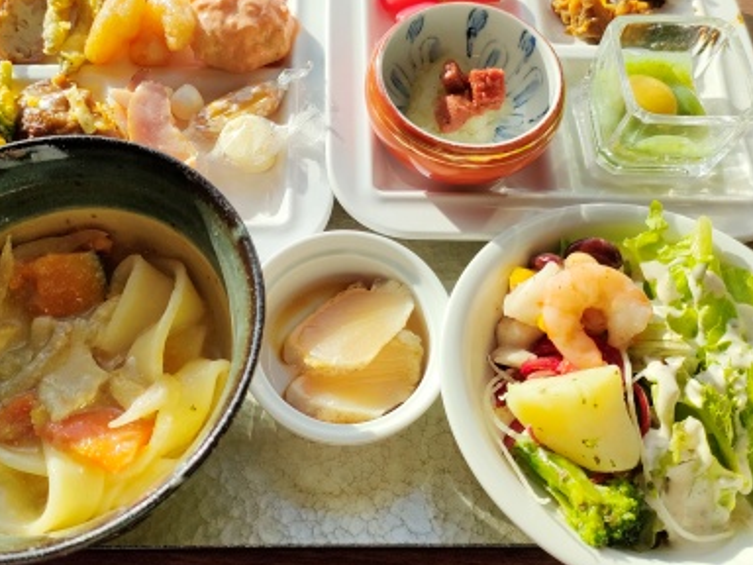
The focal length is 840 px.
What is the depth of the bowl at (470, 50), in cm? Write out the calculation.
Opposite edges: (364, 93), (565, 93)
True size ≈ 10.0 cm
Size in the image = 565 - 364 = 201 px
Depth = focal length · true size / size in the image = 840 · 10.0 / 201 = 41.8 cm
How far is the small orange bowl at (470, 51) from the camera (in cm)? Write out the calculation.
Opposite edges: (364, 93), (565, 93)
True size ≈ 10.0 cm
Size in the image = 565 - 364 = 201 px
Depth = focal length · true size / size in the image = 840 · 10.0 / 201 = 41.8 cm
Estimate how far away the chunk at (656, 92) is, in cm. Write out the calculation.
Opposite edges: (632, 94), (675, 95)
True size ≈ 2.1 cm
Size in the image = √((675 - 632)² + (95 - 94)²) = 43 px
Depth = focal length · true size / size in the image = 840 · 2.1 / 43 = 41.0 cm
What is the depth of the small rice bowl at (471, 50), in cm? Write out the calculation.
Opposite edges: (364, 93), (565, 93)
True size ≈ 10.0 cm
Size in the image = 565 - 364 = 201 px
Depth = focal length · true size / size in the image = 840 · 10.0 / 201 = 41.8 cm
